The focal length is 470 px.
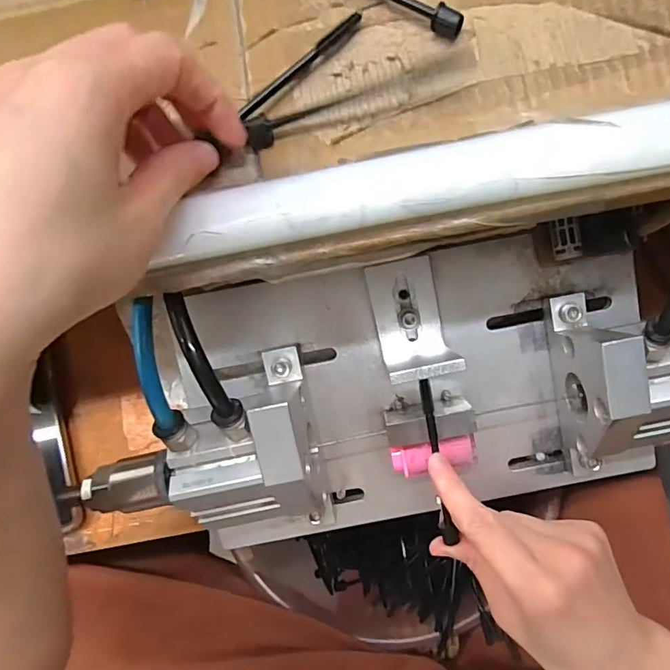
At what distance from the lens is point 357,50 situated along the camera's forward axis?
216mm

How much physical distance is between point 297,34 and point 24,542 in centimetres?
24.8

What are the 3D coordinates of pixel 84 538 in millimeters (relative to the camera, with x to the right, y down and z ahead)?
(-165, 136, 330)

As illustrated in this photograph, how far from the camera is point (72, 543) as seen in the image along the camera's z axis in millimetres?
327

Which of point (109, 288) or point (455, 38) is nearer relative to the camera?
point (109, 288)

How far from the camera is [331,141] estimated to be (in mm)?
209

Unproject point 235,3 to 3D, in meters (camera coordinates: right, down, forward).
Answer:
(-0.044, -0.154, 0.230)

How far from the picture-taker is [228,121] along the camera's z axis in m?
0.194

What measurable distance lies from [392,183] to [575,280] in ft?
0.483

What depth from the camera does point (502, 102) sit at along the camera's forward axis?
199 mm

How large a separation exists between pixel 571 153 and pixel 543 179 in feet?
0.046

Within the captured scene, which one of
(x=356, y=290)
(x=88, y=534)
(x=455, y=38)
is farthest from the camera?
(x=88, y=534)

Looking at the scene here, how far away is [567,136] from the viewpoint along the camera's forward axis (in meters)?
0.178

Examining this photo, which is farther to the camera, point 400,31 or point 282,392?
point 282,392

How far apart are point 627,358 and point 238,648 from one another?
1.230ft

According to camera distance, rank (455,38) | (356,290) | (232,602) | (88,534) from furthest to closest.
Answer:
(232,602), (88,534), (356,290), (455,38)

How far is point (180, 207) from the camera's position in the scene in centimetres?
19.7

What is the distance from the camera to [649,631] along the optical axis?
0.214 meters

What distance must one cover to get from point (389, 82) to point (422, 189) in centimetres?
6.1

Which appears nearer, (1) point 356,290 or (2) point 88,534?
(1) point 356,290

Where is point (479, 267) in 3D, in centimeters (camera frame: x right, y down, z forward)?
(8.6, -4.0, 27.3)

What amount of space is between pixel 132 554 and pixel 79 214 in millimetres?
377

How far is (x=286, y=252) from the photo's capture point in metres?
0.202
